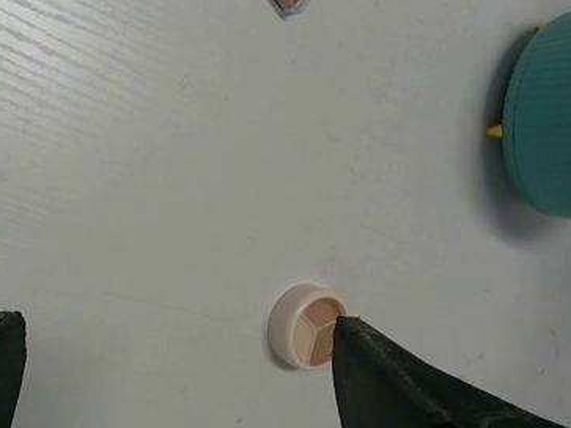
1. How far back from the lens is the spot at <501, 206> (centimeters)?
49 centimeters
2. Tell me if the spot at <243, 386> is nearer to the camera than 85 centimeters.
Yes
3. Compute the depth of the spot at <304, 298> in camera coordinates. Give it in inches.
14 inches
